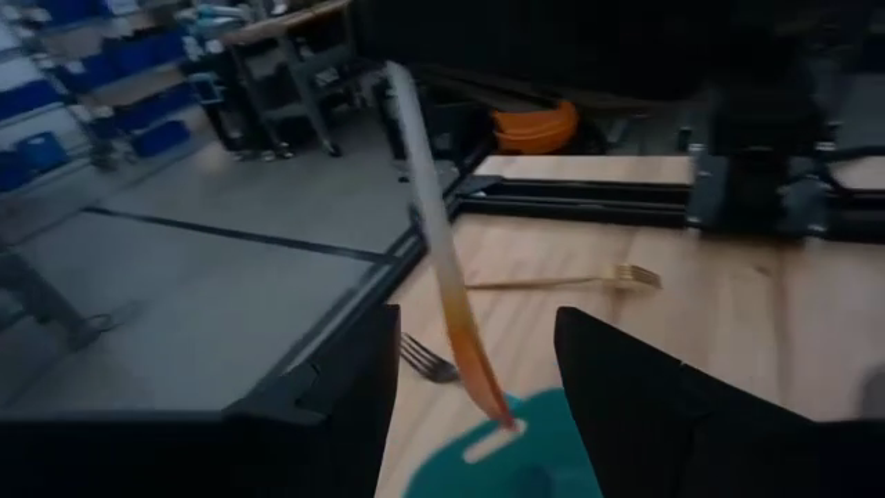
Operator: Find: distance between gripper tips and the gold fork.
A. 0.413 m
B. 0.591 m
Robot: A.
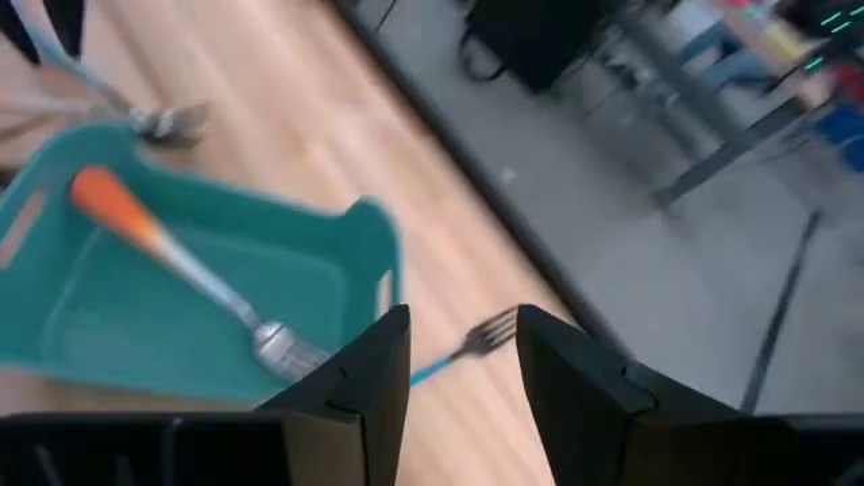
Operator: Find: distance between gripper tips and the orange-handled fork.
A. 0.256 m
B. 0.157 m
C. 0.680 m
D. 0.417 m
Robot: A.
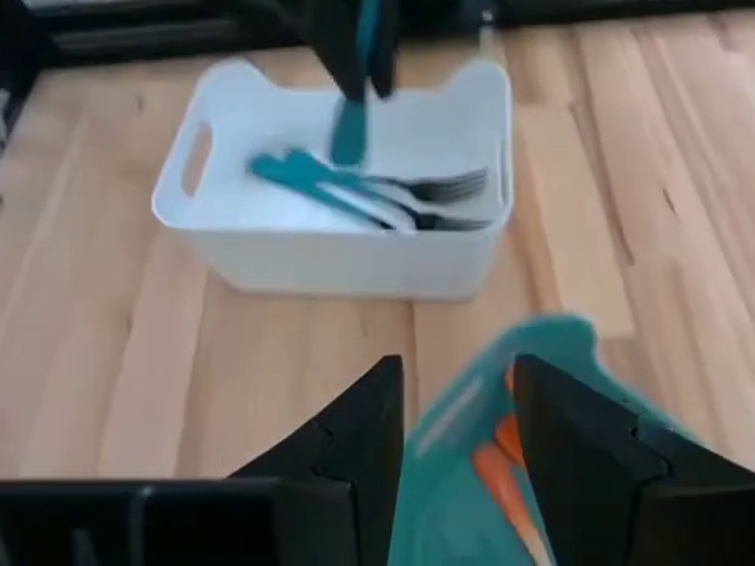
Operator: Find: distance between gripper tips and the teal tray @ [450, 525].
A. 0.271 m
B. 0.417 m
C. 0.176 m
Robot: C.
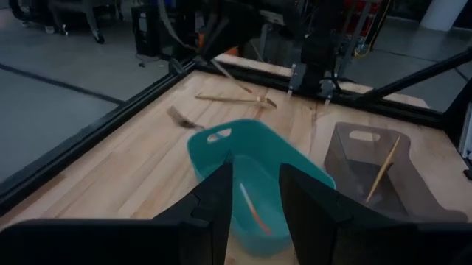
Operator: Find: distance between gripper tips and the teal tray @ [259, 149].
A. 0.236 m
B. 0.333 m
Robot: B.
